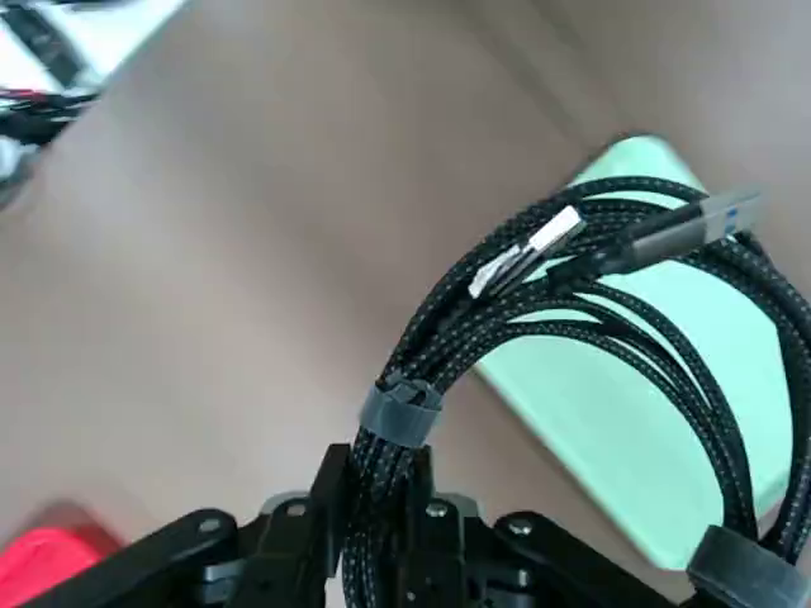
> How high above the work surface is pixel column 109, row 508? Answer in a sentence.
Its height is 0.0 cm.
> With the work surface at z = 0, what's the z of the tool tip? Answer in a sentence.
The drop is 32.4 cm.
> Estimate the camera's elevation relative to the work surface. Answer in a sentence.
It's 47.5 cm up.
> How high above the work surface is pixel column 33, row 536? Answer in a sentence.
It's 2.9 cm up.
